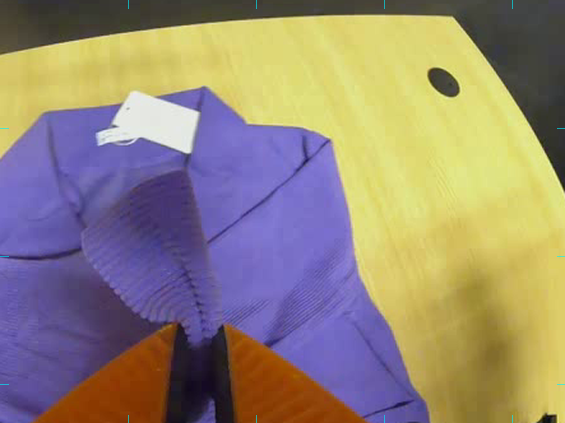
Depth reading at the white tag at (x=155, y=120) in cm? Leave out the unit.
36.1
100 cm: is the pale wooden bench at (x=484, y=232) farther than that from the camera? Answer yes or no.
no
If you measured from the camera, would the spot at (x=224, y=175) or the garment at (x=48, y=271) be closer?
garment at (x=48, y=271)
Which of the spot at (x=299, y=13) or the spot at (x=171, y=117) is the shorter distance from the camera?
spot at (x=171, y=117)
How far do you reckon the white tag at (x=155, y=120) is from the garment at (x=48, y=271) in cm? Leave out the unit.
18.6
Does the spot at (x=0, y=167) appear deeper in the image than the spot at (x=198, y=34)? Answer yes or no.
no
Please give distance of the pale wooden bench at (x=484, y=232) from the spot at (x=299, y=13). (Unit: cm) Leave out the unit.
36.4
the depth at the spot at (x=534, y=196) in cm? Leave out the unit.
47.4
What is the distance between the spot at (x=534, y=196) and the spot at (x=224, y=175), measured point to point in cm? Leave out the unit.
41.4
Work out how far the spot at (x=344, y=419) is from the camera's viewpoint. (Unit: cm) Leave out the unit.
9.3
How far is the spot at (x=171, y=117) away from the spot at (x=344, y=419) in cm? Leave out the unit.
34.0
